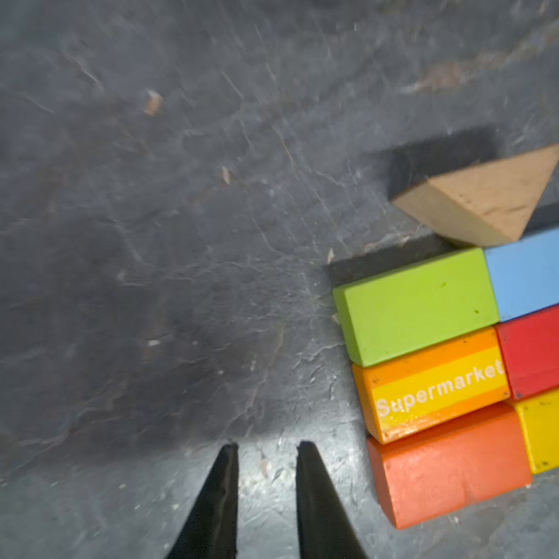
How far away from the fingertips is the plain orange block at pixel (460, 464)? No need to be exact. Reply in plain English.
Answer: Close to 9 centimeters.
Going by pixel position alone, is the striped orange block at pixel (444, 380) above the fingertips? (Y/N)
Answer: Y.
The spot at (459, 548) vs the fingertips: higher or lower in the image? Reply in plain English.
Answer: The spot at (459, 548) is lower in the image.
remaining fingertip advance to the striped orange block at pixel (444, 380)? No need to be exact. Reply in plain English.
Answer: Looks like 4 centimeters.
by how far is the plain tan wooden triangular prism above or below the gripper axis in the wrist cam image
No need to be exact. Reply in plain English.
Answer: Shift 6 centimeters up to line up.
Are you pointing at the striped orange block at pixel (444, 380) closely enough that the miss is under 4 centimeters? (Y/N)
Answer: N
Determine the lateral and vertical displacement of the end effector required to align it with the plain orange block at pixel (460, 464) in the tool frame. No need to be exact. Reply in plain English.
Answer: It's 8 centimeters right and 3 centimeters down in the gripper's frame.
